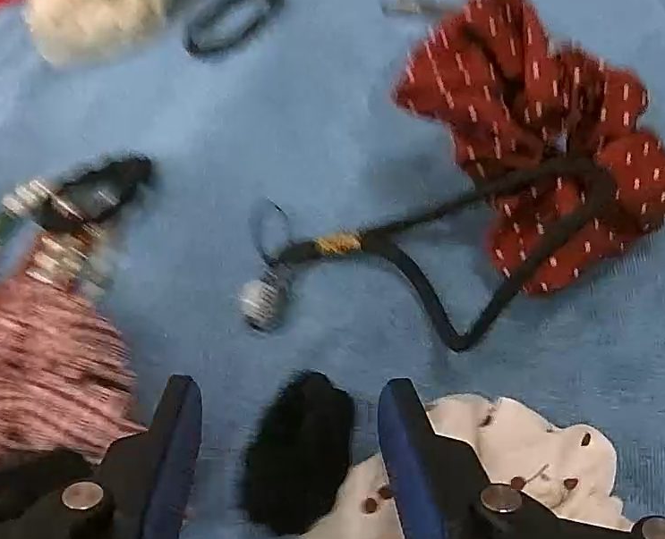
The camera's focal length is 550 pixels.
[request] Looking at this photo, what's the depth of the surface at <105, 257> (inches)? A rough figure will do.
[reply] 8 in
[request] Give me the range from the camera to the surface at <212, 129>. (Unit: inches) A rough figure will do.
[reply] 9 in
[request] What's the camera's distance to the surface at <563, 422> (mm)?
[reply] 140 mm
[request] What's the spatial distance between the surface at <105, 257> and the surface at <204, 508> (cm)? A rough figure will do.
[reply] 11 cm
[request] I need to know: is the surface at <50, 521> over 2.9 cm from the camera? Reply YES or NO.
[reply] YES
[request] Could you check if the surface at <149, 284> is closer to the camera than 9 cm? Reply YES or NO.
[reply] NO
